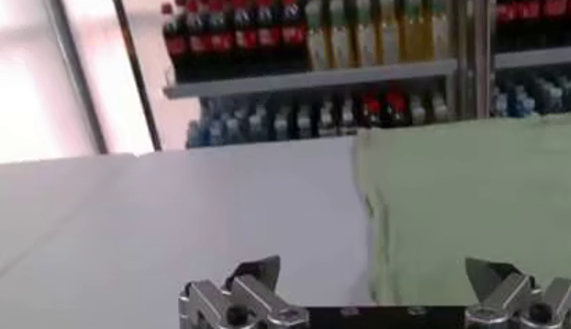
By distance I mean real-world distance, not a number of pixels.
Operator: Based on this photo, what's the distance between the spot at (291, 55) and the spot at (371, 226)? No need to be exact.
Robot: 26in.
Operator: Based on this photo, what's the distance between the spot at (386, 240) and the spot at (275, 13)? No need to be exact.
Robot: 29in.
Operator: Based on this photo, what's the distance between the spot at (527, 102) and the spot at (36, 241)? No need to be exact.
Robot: 38in.
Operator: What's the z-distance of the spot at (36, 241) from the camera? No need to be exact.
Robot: 19in.
